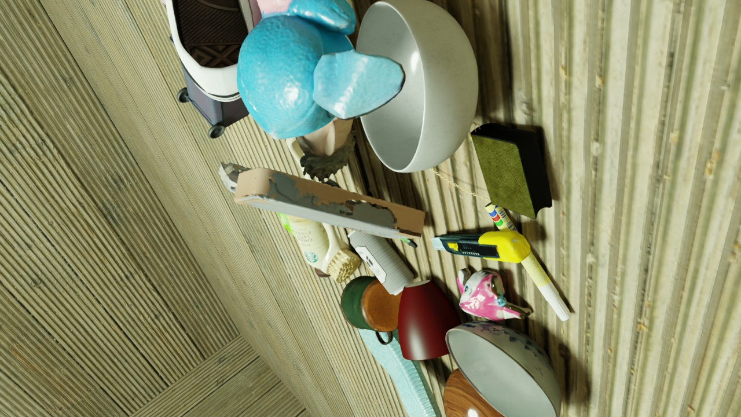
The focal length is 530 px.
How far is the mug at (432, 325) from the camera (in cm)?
71.1
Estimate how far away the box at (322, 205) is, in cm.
62.0
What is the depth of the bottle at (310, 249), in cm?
92.0
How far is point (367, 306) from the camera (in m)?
0.77
